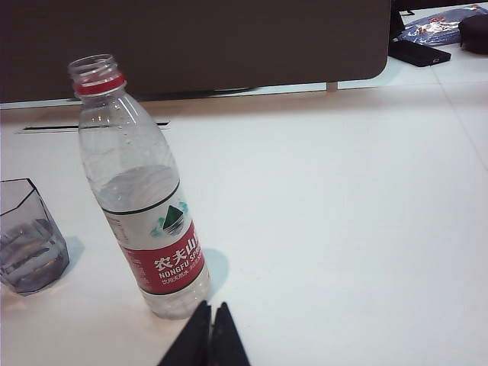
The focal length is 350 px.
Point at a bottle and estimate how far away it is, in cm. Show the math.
Location: (131, 171)
Edge pixels: (98, 202), (176, 170)
Apparent size = sqrt((176 - 98)^2 + (202 - 170)^2) = 84 px
Actual size ≈ 5.9 cm
Distance from the camera = focal length * actual size / apparent size = 350 * 5.9 / 84 = 24.6 cm
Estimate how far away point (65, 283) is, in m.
0.377
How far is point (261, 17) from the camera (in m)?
0.651
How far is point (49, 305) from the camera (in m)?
0.355
